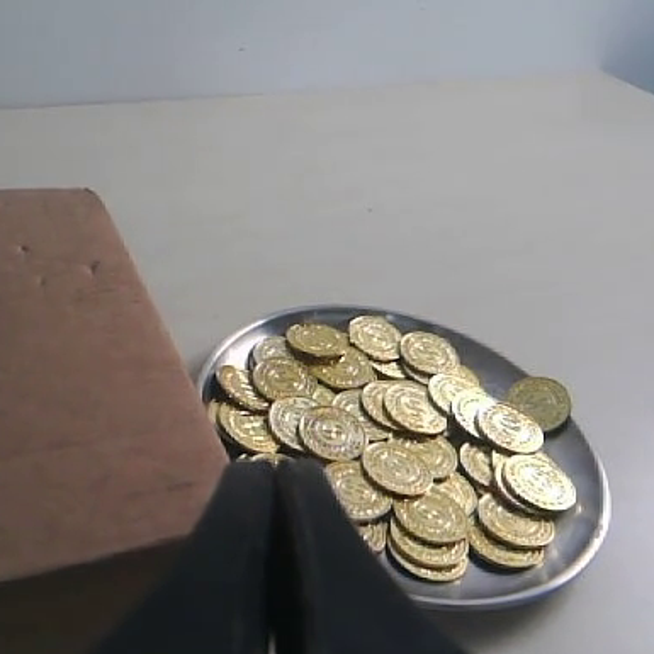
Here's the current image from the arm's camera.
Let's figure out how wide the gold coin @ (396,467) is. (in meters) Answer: 0.033 m
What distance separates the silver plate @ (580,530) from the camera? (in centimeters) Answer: 38.2 cm
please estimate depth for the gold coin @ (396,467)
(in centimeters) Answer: 39.7 cm
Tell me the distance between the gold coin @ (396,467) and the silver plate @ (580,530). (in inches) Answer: 3.4 in
